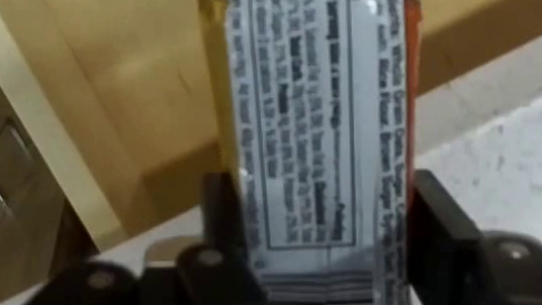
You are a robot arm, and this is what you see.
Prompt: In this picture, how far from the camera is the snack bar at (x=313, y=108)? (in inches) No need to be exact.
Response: 6 inches

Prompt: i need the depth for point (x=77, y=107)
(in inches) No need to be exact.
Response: 11 inches

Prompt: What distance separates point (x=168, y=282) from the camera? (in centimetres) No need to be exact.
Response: 13 centimetres

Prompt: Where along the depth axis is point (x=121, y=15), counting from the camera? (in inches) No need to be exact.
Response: 13 inches

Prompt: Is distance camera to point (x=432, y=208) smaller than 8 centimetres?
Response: nope

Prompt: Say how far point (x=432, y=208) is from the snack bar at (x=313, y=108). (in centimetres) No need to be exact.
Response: 3 centimetres

